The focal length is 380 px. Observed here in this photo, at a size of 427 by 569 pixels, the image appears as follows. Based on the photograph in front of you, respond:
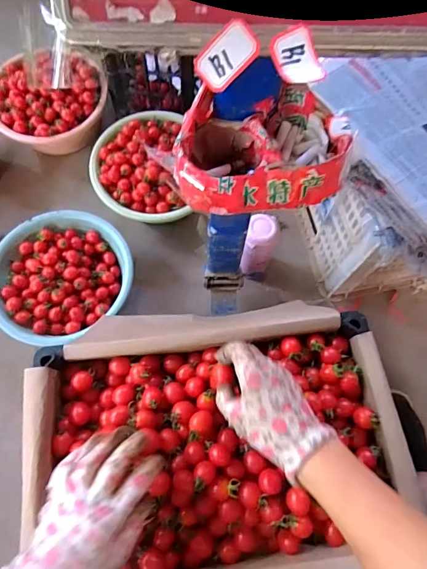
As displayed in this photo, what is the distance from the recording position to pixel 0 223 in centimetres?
84.1

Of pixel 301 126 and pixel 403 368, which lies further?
pixel 403 368

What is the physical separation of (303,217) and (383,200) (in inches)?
12.96

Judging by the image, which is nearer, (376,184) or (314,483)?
(314,483)

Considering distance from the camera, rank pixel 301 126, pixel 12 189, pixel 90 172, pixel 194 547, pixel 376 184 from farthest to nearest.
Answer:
pixel 12 189 > pixel 90 172 > pixel 376 184 > pixel 194 547 > pixel 301 126

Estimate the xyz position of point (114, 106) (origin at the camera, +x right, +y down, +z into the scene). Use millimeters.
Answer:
(-224, -402, 861)

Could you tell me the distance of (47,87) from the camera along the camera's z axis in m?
0.803

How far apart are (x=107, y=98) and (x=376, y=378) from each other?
77.7cm

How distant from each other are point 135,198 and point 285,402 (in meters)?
0.532

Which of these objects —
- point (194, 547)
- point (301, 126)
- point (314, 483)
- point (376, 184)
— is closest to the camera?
point (314, 483)

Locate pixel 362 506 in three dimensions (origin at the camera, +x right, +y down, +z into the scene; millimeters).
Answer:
(119, 178, 305)

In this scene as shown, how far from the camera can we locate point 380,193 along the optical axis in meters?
0.510

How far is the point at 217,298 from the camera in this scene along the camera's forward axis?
2.377ft

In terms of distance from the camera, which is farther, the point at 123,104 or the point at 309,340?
the point at 123,104

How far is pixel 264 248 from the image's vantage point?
0.689 m

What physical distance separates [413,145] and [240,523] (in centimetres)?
52.3

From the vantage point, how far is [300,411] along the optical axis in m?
0.362

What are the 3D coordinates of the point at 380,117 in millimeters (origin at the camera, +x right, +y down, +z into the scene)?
(232, -232, 529)

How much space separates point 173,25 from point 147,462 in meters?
0.364

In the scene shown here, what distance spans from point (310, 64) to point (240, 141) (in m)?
0.136

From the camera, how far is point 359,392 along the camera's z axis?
1.532ft

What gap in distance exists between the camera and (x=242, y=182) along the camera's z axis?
1.015 feet

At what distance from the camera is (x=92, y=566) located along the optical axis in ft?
1.075
